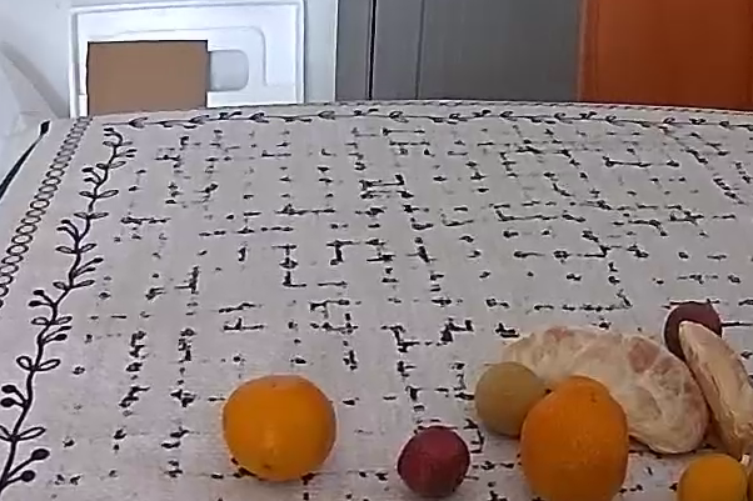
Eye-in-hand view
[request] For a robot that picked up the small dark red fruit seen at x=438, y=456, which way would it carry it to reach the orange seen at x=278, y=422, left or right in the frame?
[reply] left
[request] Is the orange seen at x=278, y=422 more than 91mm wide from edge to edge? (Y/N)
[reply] N
